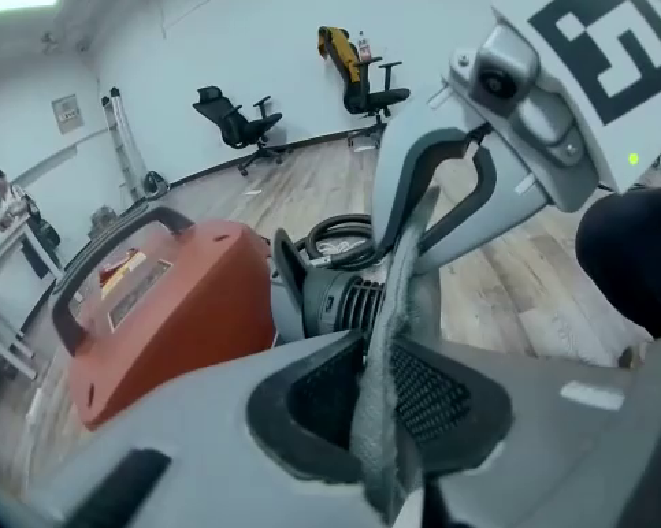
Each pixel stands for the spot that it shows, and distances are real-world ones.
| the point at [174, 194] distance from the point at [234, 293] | 3.490 metres |
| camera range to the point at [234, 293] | 0.122 metres |
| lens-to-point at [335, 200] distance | 1.100 metres |
